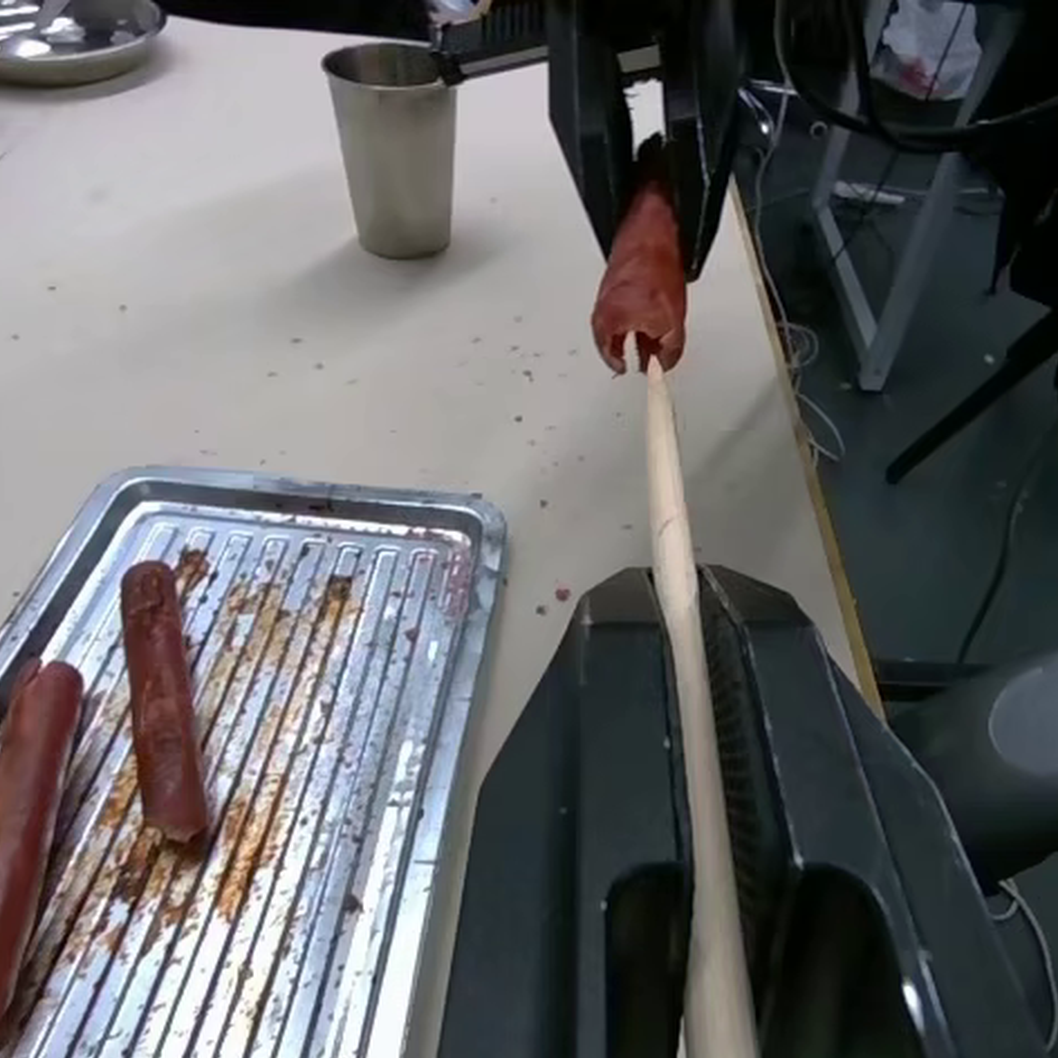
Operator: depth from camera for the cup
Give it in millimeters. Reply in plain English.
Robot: The distance between the lens and the cup is 407mm.
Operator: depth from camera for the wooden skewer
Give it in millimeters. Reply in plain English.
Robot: The distance between the lens and the wooden skewer is 106mm.
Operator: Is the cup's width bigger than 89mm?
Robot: No.
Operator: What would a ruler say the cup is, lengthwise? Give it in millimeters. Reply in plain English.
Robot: The longest side of the cup is approximately 105mm.
